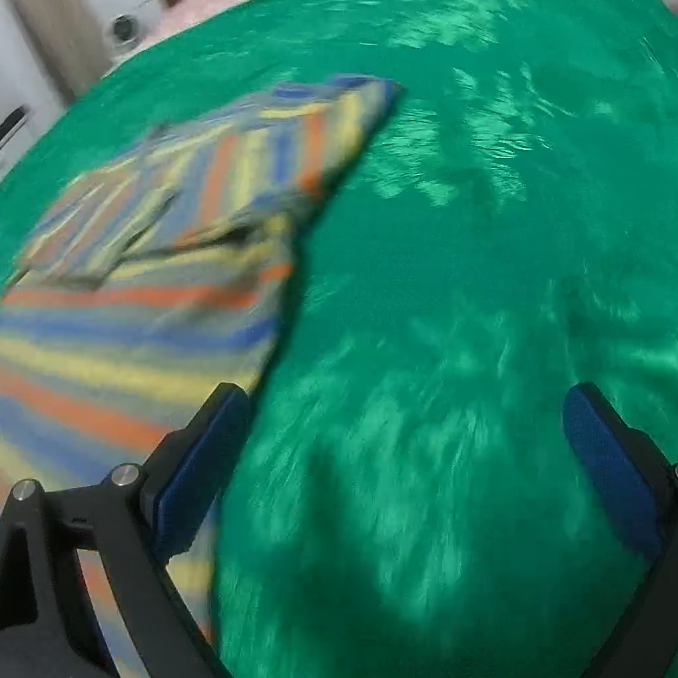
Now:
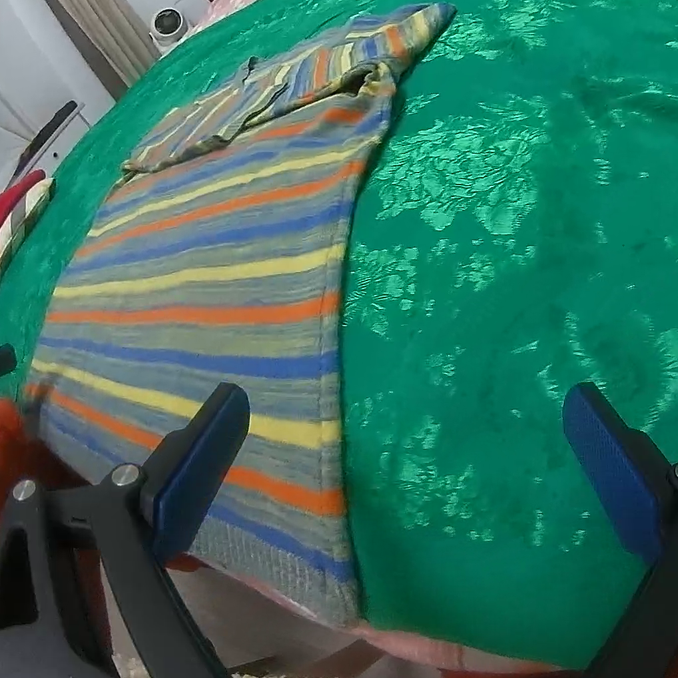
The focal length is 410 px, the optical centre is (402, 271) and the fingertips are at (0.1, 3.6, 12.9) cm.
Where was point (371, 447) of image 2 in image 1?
out of view
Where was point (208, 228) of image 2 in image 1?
[75, 440]
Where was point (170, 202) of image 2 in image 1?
[44, 360]
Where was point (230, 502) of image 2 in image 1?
out of view
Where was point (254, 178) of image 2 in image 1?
[117, 378]
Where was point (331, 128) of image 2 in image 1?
[204, 317]
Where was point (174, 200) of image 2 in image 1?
[47, 358]
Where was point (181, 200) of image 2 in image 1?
[52, 365]
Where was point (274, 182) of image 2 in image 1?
[133, 406]
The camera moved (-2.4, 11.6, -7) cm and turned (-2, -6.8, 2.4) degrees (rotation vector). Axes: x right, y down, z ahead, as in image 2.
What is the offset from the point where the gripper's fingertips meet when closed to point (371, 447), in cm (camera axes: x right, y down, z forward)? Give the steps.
Match in image 1: out of view, so can't triangulate
Depth ≈ 13.8 cm
Right of the camera ≈ -1.1 cm
Down from the camera ≈ 6.4 cm
From the fingertips = (right, down, depth) - fingertips = (-1.1, 6.4, 13.8) - (0.1, 3.6, 12.9) = (-1.2, 2.8, 0.9) cm
Between the fingers? no
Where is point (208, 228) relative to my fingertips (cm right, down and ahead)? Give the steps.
Match in image 1: (75, 440)
Lens distortion: too large to triangulate
Depth ≈ 24.3 cm
Right of the camera ≈ -12.5 cm
Down from the camera ≈ -2.7 cm
From the fingertips = (right, down, depth) - fingertips = (-12.5, -2.7, 24.3) - (0.1, 3.6, 12.9) = (-12.6, -6.3, 11.4) cm
Between the fingers? no
